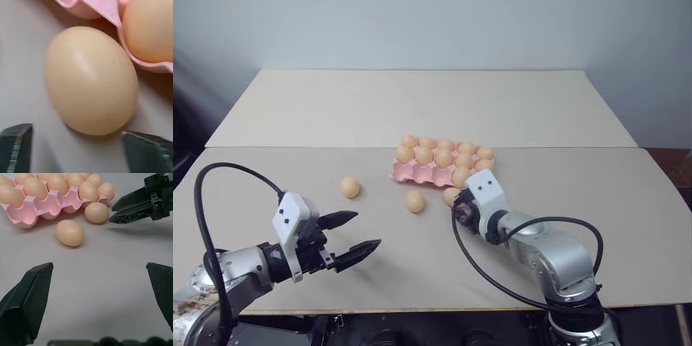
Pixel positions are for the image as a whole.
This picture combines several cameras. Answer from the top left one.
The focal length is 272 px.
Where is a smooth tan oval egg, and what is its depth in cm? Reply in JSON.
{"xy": [90, 80], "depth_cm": 10.0}
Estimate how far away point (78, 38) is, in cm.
10.9
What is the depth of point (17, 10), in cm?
15.0
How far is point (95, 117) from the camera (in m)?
0.104
